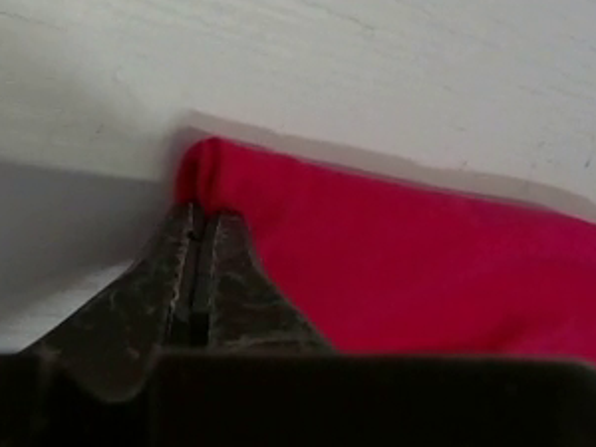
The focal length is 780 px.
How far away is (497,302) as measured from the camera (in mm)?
248

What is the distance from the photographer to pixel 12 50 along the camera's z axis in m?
0.116

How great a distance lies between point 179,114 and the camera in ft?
0.465

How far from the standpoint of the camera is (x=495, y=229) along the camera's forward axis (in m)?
0.223

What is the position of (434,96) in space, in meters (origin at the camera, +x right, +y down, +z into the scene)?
(0.033, -0.031, 0.190)

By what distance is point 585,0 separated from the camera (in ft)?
0.714

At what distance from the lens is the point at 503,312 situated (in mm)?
253

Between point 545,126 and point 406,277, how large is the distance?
0.214 ft

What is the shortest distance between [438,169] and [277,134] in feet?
0.193

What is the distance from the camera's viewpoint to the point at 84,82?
126mm

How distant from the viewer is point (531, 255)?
0.807 ft

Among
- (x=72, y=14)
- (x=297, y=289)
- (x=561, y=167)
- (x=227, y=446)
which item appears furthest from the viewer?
(x=561, y=167)

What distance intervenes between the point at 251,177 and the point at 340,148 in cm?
2.8

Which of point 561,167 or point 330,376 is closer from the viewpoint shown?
point 330,376

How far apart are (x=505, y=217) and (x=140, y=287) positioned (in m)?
0.149

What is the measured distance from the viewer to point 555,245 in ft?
0.827

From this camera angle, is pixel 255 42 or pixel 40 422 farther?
pixel 255 42

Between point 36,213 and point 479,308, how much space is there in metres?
0.151

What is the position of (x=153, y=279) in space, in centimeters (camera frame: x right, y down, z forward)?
(-1.9, 0.7, 10.5)

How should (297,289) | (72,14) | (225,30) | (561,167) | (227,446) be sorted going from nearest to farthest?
(227,446)
(72,14)
(225,30)
(297,289)
(561,167)

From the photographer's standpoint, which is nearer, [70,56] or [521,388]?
[521,388]

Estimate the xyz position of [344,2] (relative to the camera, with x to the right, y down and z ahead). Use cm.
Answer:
(1.0, -4.5, 15.8)

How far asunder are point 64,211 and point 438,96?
98 millimetres
